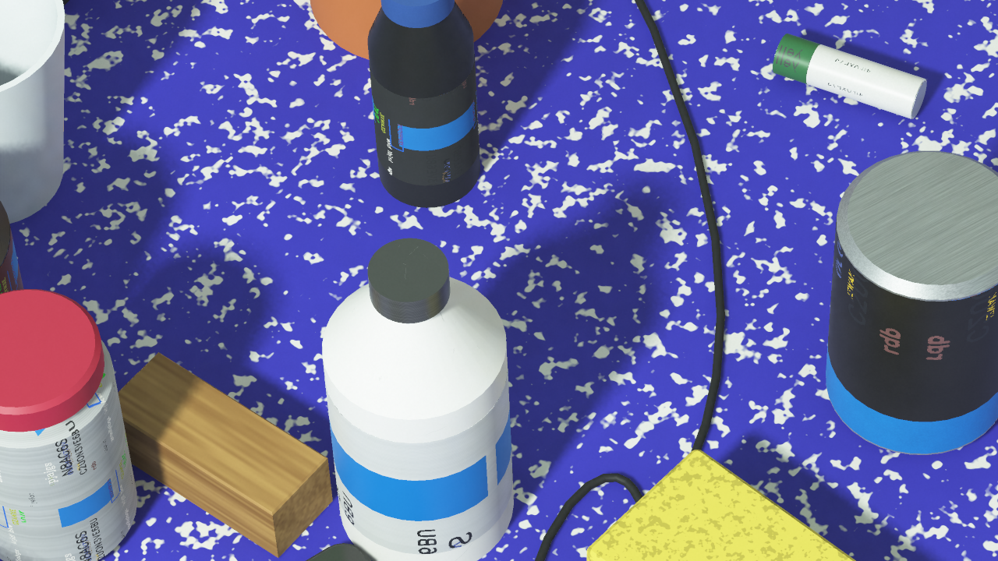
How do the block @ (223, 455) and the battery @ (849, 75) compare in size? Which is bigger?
block
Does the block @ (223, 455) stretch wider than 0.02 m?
yes
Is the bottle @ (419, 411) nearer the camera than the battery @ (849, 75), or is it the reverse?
bottle
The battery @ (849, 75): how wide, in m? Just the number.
0.02
